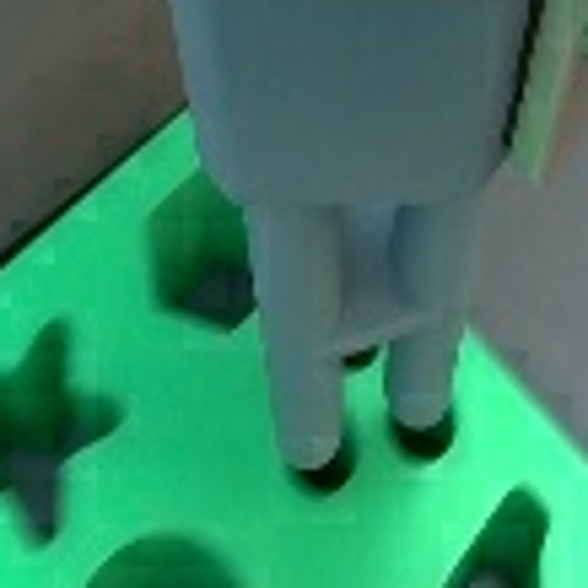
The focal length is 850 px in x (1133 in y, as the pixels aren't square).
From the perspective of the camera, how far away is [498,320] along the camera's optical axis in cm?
33.3

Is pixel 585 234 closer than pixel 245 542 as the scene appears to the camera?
No

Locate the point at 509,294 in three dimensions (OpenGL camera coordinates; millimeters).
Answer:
(87, 0, -338)

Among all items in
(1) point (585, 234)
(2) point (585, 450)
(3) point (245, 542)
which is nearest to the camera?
(3) point (245, 542)

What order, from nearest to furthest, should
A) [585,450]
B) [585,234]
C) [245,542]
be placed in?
[245,542] < [585,450] < [585,234]

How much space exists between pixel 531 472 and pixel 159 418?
0.113m

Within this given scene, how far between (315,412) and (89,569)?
0.085m

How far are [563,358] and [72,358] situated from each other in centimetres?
18.1

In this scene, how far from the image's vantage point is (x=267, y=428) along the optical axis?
10.37 inches

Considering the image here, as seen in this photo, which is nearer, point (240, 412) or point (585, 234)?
point (240, 412)

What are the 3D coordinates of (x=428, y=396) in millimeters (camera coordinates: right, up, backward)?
(35, -19, -221)

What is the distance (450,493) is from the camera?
254 mm

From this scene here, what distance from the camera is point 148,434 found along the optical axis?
0.868 feet

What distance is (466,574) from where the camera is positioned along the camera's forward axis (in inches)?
10.76

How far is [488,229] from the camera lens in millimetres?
350

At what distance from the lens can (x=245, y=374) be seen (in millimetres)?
271

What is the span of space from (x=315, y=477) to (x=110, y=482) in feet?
0.200

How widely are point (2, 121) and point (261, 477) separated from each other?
160 millimetres

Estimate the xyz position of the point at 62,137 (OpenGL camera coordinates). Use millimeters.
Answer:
(-95, 49, -349)

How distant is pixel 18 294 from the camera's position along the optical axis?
0.935 ft

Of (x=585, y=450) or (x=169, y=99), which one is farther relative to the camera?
(x=169, y=99)

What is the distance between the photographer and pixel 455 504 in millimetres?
253

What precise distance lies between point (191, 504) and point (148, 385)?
0.107 feet
